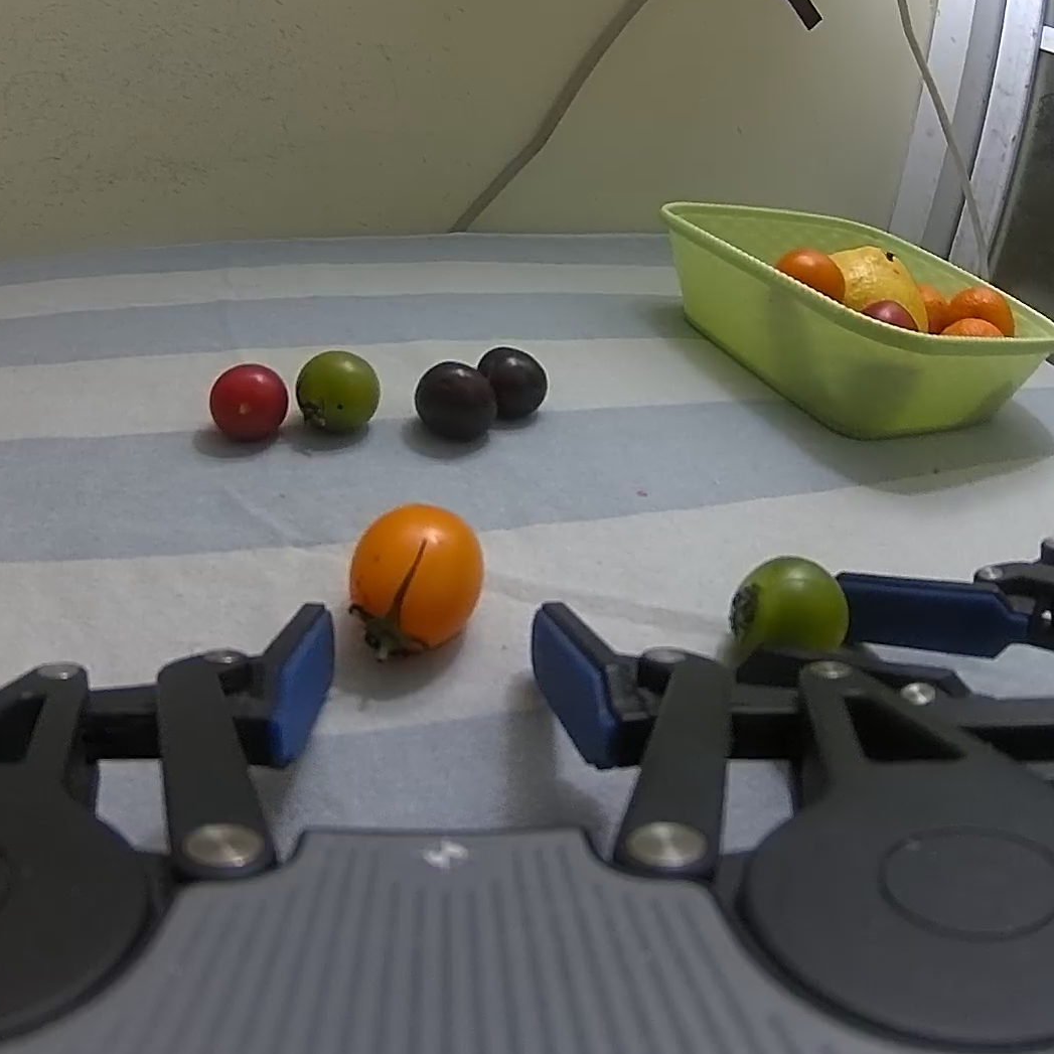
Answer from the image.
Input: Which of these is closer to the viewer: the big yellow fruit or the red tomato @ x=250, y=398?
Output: The red tomato.
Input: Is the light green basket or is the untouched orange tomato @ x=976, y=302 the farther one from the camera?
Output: The untouched orange tomato.
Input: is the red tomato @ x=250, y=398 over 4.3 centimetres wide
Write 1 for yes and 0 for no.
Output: 0
